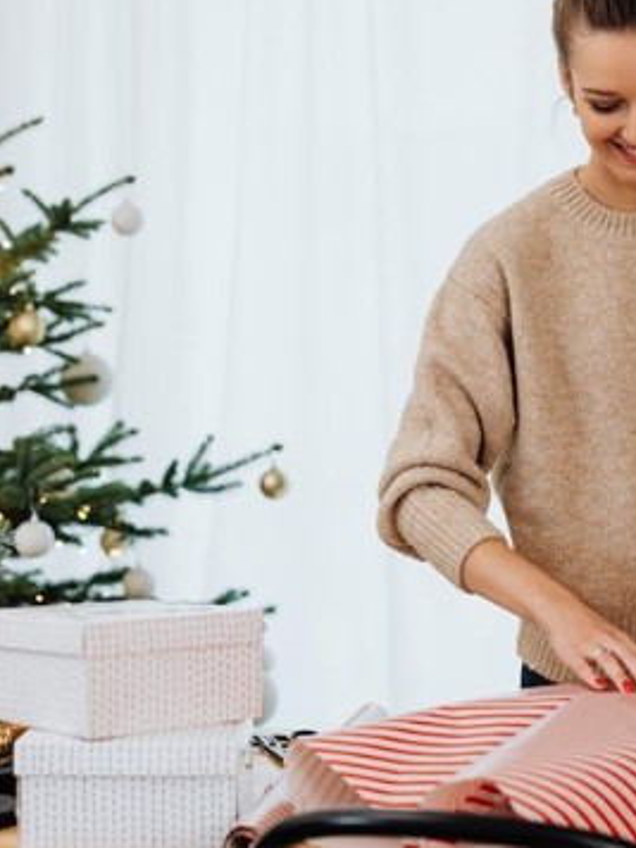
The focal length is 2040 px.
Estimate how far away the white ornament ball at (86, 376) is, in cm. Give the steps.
Opposite edges: (86, 352), (86, 406)
True span ≈ 9.1 cm
Span in the image = 406 − 352 = 54 px
Depth = focal length × true span / span in the image = 2040 × 9.1 / 54 = 343.8 cm
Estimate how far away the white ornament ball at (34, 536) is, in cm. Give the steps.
Opposite edges: (34, 513), (34, 558)
True span ≈ 7.0 cm
Span in the image = 558 − 513 = 45 px
Depth = focal length × true span / span in the image = 2040 × 7.0 / 45 = 317.3 cm
